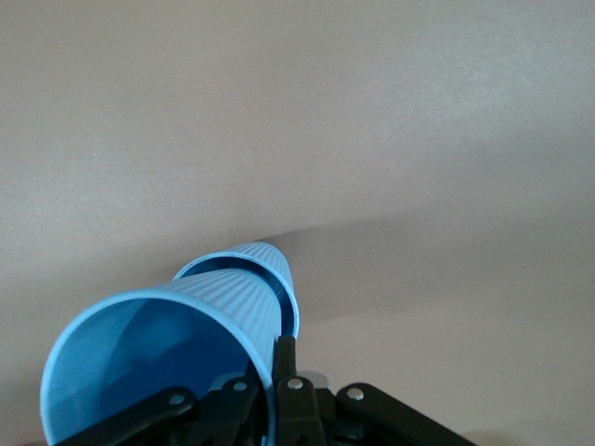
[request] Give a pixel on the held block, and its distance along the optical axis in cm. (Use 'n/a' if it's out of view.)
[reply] n/a
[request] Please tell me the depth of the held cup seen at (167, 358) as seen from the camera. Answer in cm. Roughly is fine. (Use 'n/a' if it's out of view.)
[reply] 18
